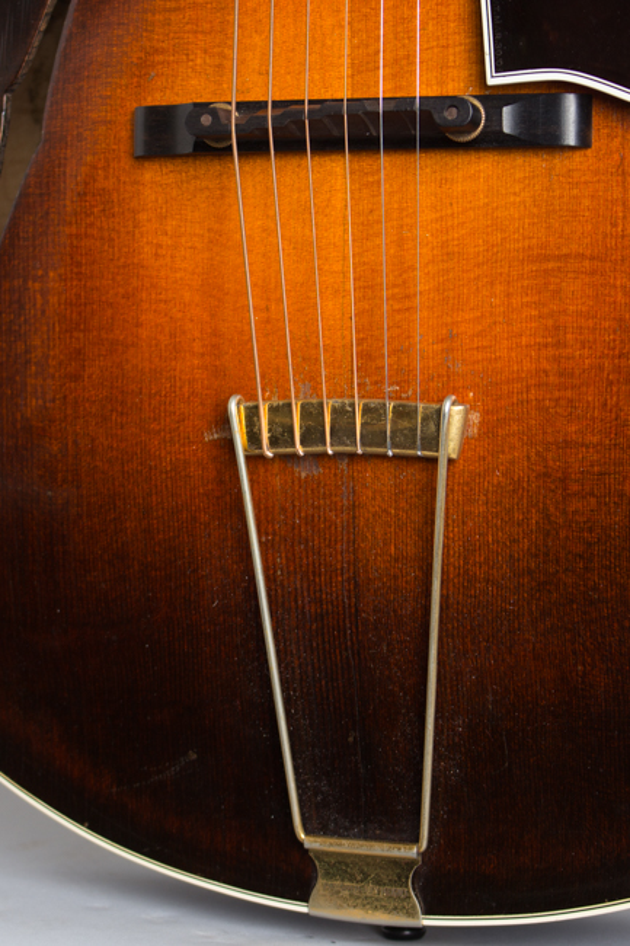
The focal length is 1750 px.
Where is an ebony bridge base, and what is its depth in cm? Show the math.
Position in the image: (365, 124)
Edges: (134, 133), (588, 120)
Apparent size = √((588 - 134)² + (133 - 120)²) = 454 px
Real size ≈ 14.2 cm
Depth = focal length × real size / apparent size = 1750 × 14.2 / 454 = 54.7 cm
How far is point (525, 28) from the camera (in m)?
0.534
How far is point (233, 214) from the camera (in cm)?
56.7
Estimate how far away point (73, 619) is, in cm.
58.1
